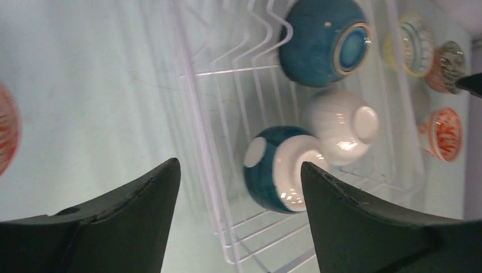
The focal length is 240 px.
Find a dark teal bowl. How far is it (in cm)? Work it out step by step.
Pixel: (318, 42)
Endpoints: (285, 43), (370, 43)
Size in the image = 370 - 285 = 85 px
Actual size ≈ 10.3 cm
Distance = focal length * actual size / size in the image = 240 * 10.3 / 85 = 29.1 cm
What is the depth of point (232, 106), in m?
0.336
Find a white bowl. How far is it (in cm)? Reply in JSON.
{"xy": [341, 125], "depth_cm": 32.4}
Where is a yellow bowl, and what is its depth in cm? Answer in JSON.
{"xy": [414, 42], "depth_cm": 50.3}
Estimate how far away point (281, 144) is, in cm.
28.2
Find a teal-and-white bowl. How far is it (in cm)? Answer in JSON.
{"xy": [278, 168], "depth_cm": 27.3}
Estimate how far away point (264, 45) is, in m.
0.363
